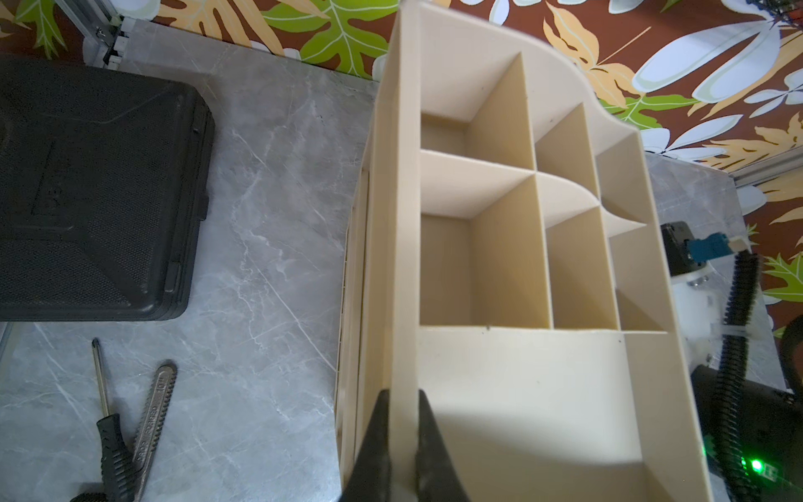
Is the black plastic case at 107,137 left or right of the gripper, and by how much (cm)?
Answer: Left by 27.8 cm
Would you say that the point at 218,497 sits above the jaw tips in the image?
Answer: Nope
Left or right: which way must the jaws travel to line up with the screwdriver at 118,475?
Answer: Left
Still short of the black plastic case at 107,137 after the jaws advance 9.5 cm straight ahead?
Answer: Yep
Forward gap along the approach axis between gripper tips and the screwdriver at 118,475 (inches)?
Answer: 3.0 in
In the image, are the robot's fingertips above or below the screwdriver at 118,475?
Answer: Above
